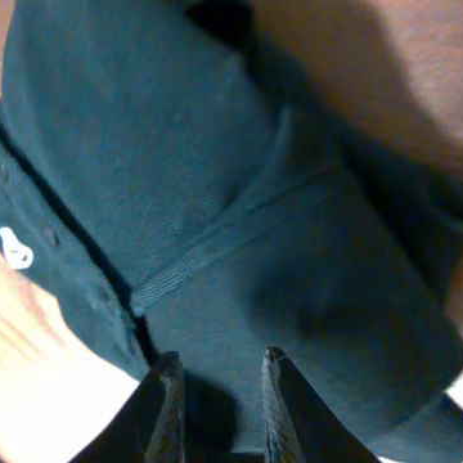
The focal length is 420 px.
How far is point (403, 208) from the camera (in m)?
0.140
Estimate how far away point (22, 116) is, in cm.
15.0
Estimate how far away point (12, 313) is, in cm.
28.9
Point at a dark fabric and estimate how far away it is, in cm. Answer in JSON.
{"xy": [233, 232], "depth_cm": 11.7}
